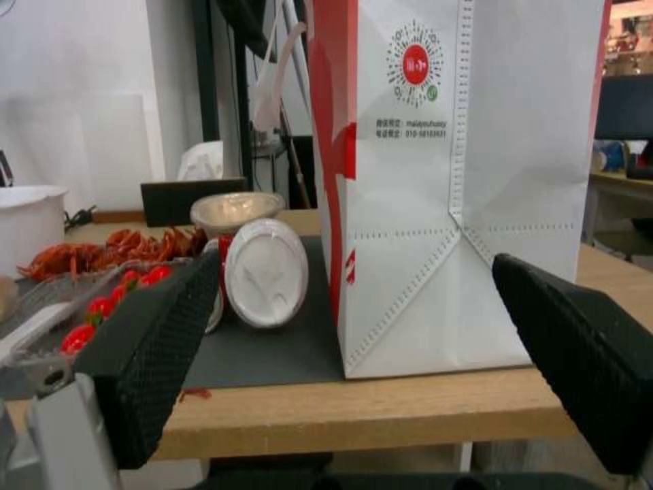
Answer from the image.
Question: does the spot at pixel <303, 382> exceed 18 cm in distance from the camera
True or false?
Answer: True

Question: Need depth of the spot at pixel <46, 335> from the camera. Use centimetres. A rough figure will do. Digits only.
Answer: 34

Question: How much is the distance from the spot at pixel <38, 29> to the spot at pixel <46, 335>? Use centimetres. A rough figure will do. Digits only.
Answer: 73

Question: The spot at pixel <269, 167> or the spot at pixel <386, 186>, which one's closer?
Answer: spot at pixel <386, 186>

Question: Does the spot at pixel <413, 295> lie beyond 50 cm of the camera? True or false?
Answer: False

Question: If you measured from the camera, would the spot at pixel <38, 29> or the spot at pixel <219, 429> be closer?
Answer: spot at pixel <219, 429>

Question: Say how far the spot at pixel <269, 167> is from the spot at pixel <386, 186>. Use centimetres. A rough figure will do. Digits only.
Answer: 172

Question: How far is the spot at pixel <413, 295> to the spot at pixel <219, 429>? Use centimetres. A rough figure will do. Digits only.
Answer: 17

